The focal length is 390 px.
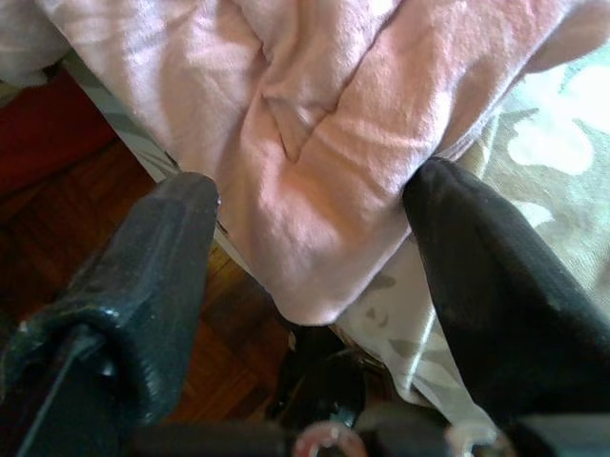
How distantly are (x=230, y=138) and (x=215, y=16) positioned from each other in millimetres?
37

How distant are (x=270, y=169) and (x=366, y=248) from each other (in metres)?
0.03

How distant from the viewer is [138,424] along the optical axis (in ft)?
0.20

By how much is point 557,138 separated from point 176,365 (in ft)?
0.36

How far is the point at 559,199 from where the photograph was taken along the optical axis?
10.3 cm

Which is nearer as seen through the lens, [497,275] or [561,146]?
[497,275]

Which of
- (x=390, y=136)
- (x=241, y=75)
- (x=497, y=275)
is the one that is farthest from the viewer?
(x=241, y=75)

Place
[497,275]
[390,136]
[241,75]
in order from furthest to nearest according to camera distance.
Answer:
1. [241,75]
2. [390,136]
3. [497,275]

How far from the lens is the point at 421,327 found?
0.383 feet

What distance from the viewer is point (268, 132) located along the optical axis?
0.11 m

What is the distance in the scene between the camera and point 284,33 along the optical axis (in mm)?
102

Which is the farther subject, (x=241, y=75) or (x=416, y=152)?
(x=241, y=75)

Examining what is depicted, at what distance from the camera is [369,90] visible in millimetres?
89

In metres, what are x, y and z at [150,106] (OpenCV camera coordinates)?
(-0.050, -0.039, 0.125)

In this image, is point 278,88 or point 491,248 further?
point 278,88

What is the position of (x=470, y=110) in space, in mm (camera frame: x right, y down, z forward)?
(39, -26, 86)

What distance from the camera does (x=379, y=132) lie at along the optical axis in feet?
0.29

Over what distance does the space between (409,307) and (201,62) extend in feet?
0.32

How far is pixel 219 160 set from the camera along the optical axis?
0.12m

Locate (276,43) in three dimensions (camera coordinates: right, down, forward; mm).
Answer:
(-7, -51, 105)

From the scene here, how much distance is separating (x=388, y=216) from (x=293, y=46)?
0.172 ft

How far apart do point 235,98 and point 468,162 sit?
7.0 centimetres

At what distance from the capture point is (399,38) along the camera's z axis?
8.8cm
